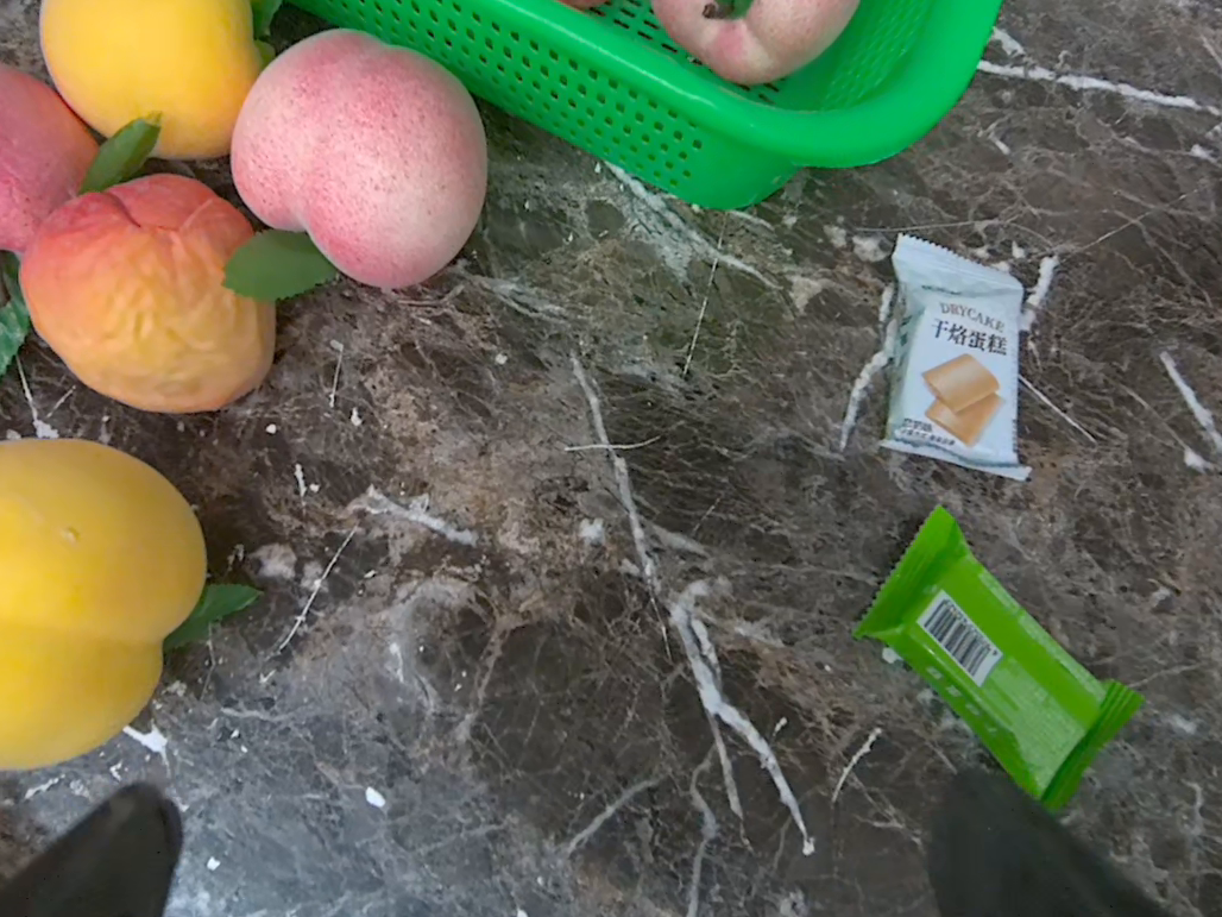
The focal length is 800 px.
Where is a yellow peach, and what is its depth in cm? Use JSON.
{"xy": [38, 564], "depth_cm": 19.7}
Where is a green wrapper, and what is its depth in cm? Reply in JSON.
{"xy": [958, 628], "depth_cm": 26.7}
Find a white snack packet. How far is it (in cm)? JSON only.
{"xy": [958, 301], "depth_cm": 30.8}
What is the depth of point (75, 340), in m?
0.236
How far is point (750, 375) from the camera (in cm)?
30.9
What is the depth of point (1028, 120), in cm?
36.0
